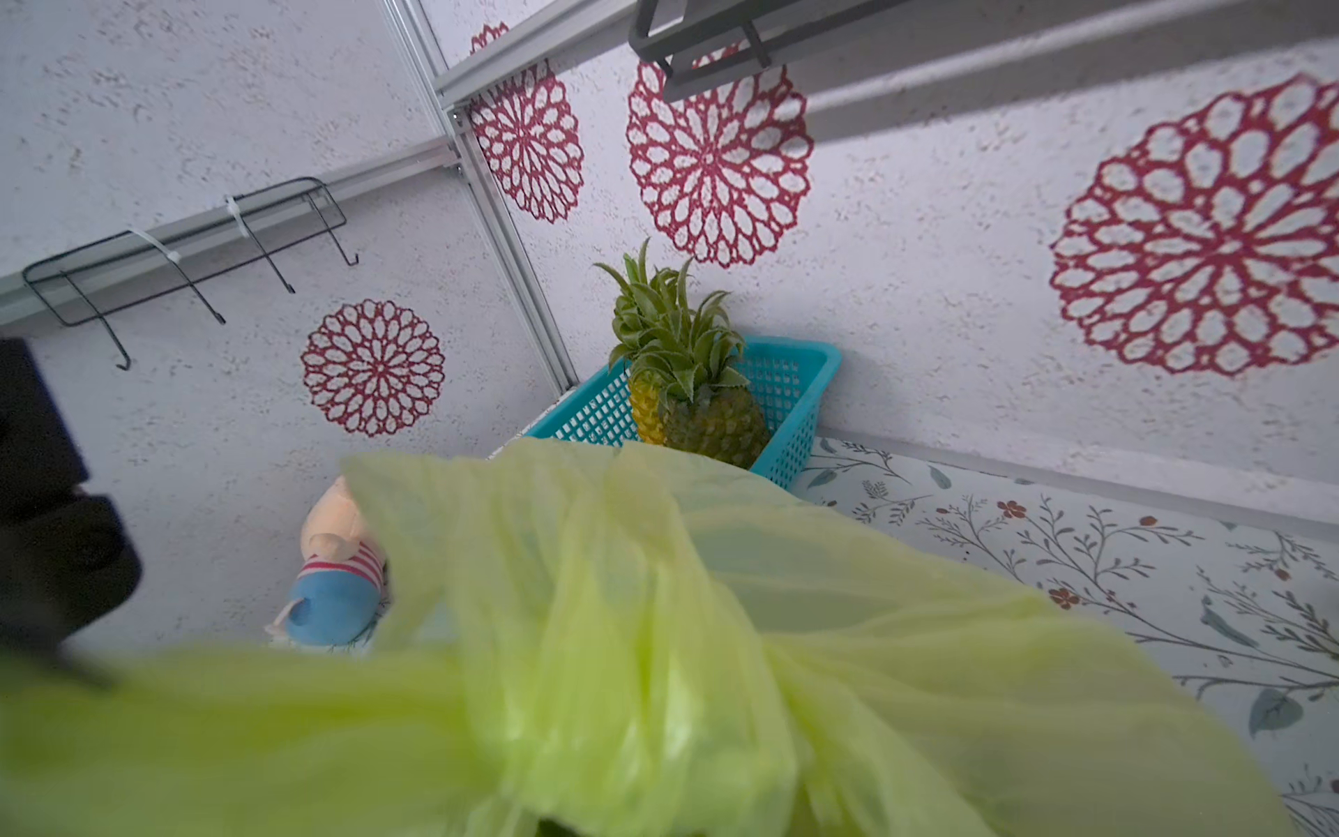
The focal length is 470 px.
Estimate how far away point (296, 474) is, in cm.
57.8
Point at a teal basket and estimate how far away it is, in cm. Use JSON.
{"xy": [788, 370], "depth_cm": 48.0}
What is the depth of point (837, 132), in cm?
38.4
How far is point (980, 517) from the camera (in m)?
0.381
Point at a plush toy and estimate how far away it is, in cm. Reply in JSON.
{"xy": [332, 605], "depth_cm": 45.1}
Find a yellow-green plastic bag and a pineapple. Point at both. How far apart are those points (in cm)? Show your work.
Yellow-green plastic bag: at (667, 652), depth ≈ 7.1 cm
Pineapple: at (694, 408), depth ≈ 37.6 cm
Difference in the image plane ≈ 4.3 cm
Depth difference = 37.6 − 7.1 = 30.5 cm
Straight-line distance = √(difference in the image plane² + depth difference²) = √(4.3² + 30.5²) = 30.8 cm
